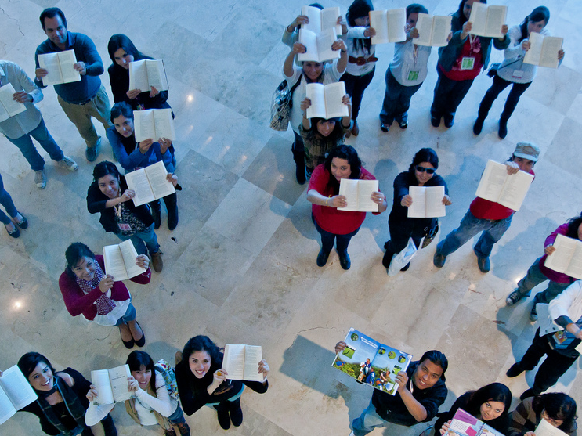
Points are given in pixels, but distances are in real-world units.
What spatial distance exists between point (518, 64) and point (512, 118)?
112 cm

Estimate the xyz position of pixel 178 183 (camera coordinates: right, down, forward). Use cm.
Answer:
(-121, -37, 534)

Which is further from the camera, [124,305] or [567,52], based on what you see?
[567,52]

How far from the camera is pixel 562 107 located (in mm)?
5852

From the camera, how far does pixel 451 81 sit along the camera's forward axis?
513cm

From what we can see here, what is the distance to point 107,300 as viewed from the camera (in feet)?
12.7

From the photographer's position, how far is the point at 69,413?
363 cm

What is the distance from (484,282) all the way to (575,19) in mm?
3854

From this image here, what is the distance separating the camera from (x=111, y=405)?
3.53 metres

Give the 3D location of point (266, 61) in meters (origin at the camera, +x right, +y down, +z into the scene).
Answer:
(-0.30, -1.91, 6.07)

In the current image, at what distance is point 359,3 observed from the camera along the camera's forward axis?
4.69 m

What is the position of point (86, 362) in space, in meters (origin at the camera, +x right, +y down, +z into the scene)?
(-1.88, 1.33, 4.53)

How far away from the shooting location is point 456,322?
186 inches

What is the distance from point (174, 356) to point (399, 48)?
367 cm

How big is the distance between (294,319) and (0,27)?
5.22 m

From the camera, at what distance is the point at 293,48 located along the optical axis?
14.3 ft

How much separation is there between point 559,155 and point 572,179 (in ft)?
1.06

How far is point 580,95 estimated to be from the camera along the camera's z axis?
593 centimetres

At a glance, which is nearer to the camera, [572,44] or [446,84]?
[446,84]

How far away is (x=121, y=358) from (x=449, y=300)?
3.16m

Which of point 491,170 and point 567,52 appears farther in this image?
point 567,52

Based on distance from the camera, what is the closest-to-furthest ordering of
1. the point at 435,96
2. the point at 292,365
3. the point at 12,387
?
the point at 12,387, the point at 292,365, the point at 435,96

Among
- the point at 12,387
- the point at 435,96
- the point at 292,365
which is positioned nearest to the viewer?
the point at 12,387
